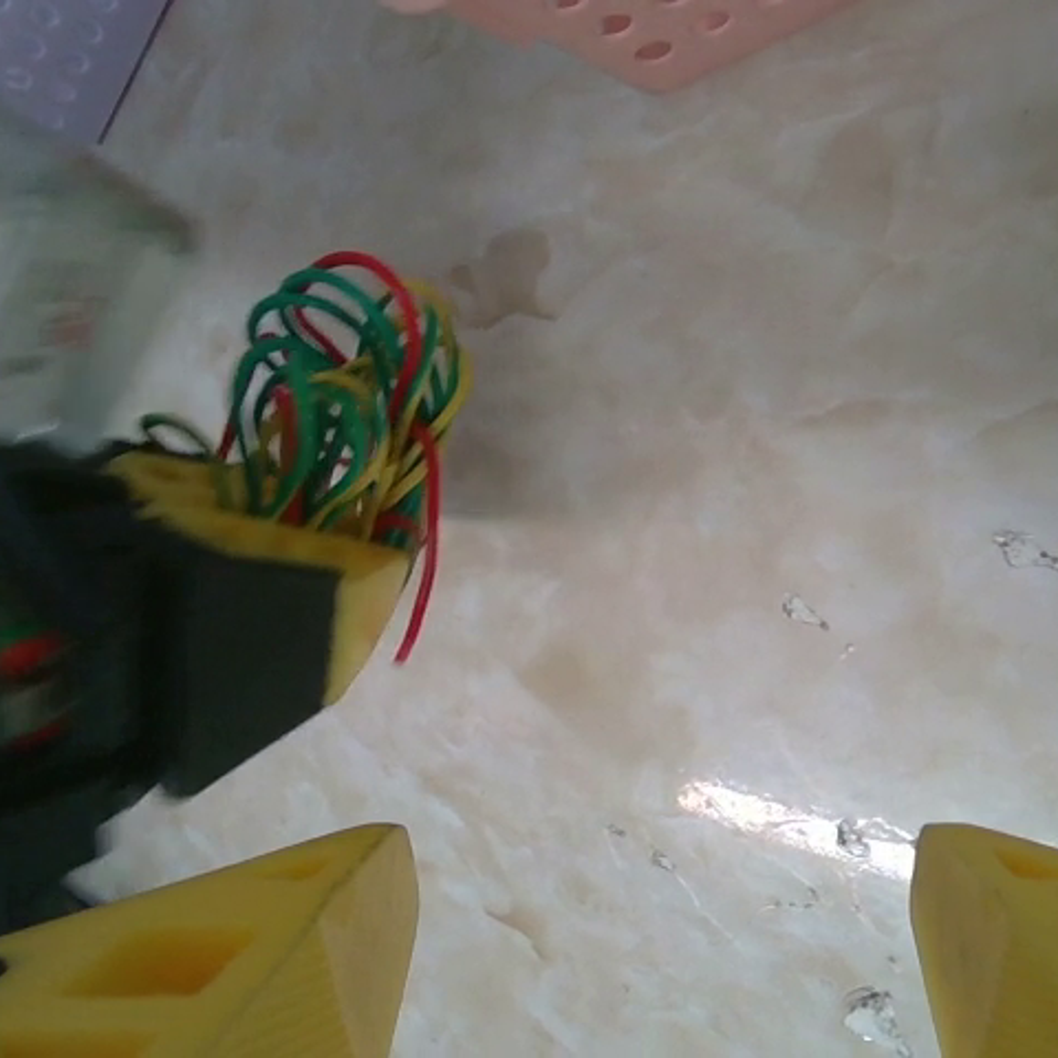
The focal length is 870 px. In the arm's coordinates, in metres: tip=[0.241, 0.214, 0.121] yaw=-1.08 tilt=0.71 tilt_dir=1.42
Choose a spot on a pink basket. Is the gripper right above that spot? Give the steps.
Pink basket: at (655, 45)
Where the gripper would land: (959, 680)
Offset right in the picture ≈ -0.058 m
Offset up in the picture ≈ 0.138 m
Picture right, in the arm's axes = (cos(yaw), sin(yaw)) = (cos(-1.08), sin(-1.08)) = (0.471, -0.882)
Picture up, in the arm's axes = (-sin(yaw), cos(yaw)) = (0.882, 0.471)
Move = offset right × picture right + offset up × picture up = -0.058 × (0.471, -0.882) + 0.138 × (0.882, 0.471) = (0.094, 0.116) m
Target = tip + move = (0.241, 0.214) + (0.094, 0.116) = (0.335, 0.330) m
Distance to move = √(0.094² + 0.116²) = 0.149 m
Lined up (within 0.02 m)? 0.149 ≥ 0.02, so no
